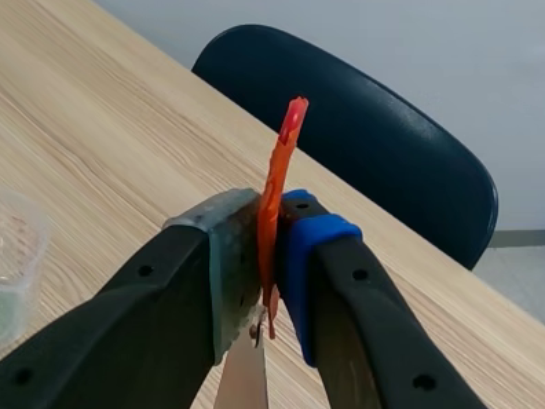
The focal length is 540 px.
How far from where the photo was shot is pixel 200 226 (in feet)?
0.338

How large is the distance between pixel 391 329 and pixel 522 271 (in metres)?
1.857

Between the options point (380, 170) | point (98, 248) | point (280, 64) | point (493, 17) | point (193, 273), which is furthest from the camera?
point (493, 17)

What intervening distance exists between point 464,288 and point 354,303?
0.504 metres

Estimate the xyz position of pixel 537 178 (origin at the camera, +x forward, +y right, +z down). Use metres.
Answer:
(1.511, 0.774, -0.077)

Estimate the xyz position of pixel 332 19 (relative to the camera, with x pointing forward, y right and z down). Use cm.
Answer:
(101.0, 11.4, -35.0)

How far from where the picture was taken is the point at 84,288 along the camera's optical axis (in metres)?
0.437

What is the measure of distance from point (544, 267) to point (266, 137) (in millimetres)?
1496

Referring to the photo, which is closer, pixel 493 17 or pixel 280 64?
pixel 280 64

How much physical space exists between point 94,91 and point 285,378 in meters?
0.390

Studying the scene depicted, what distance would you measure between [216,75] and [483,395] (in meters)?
0.487

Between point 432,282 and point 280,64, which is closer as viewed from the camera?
point 432,282

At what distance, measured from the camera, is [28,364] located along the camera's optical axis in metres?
0.068

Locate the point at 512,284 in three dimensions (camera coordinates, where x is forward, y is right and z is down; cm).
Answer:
(167.3, 77.2, 25.7)

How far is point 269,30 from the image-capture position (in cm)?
68.7

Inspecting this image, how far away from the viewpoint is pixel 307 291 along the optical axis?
0.105m

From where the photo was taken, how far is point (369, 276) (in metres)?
0.088

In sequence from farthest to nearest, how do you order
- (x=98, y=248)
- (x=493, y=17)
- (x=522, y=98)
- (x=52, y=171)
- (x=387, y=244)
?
(x=522, y=98), (x=493, y=17), (x=387, y=244), (x=52, y=171), (x=98, y=248)

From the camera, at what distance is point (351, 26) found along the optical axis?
1027mm

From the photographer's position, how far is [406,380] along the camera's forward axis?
0.210 ft

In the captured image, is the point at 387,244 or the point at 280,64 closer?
the point at 387,244

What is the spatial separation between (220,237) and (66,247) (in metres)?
0.391

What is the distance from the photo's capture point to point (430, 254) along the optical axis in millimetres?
567
